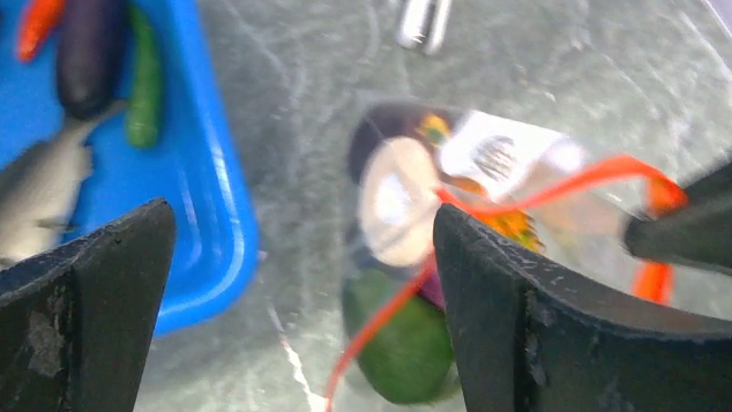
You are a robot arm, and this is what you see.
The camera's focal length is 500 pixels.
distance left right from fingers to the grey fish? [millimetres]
left 209
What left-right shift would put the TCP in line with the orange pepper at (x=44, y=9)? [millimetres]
left 227
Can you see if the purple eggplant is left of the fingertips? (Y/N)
Y.
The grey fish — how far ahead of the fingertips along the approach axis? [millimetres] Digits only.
110
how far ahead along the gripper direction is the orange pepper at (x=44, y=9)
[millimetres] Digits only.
265
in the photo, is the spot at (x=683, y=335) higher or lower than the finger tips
Lower.
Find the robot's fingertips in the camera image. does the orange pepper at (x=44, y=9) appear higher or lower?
Higher.
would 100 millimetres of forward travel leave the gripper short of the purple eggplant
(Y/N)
Y.
